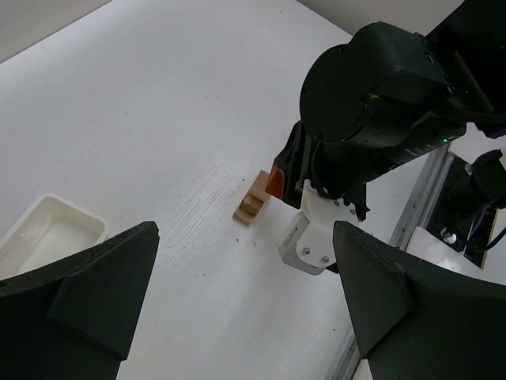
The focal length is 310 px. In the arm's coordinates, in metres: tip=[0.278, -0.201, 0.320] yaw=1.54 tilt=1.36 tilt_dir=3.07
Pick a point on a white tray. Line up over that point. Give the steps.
White tray: at (55, 229)
Where the gripper would land: (209, 306)
Offset right in the image ≈ -0.215 m
Offset up in the image ≈ 0.095 m
Image right, in the arm's axes = (cos(yaw), sin(yaw)) = (cos(1.54), sin(1.54)) = (0.031, 1.000)
Image up, in the arm's axes = (-sin(yaw), cos(yaw)) = (-1.000, 0.031)
Move = offset right × image right + offset up × image up = -0.215 × (0.031, 1.000) + 0.095 × (-1.000, 0.031) = (-0.102, -0.212) m
New position = tip + move = (0.278, -0.201) + (-0.102, -0.212) = (0.176, -0.413) m
Length of the move = √((-0.102)² + (-0.212)²) = 0.235 m
Already lined up (within 0.02 m)? 0.235 ≥ 0.02, so no
